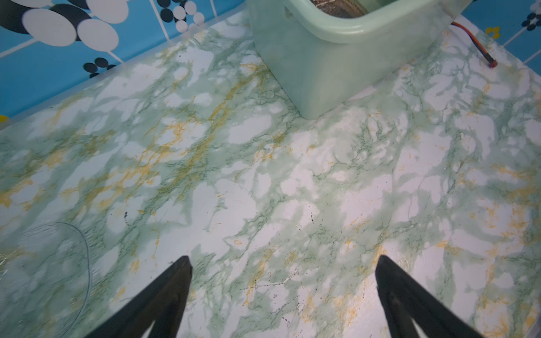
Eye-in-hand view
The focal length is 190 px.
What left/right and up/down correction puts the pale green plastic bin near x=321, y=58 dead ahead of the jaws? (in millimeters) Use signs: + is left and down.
[-46, -86]
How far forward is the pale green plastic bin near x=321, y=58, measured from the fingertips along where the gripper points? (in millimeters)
166
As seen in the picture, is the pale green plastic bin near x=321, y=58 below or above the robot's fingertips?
above
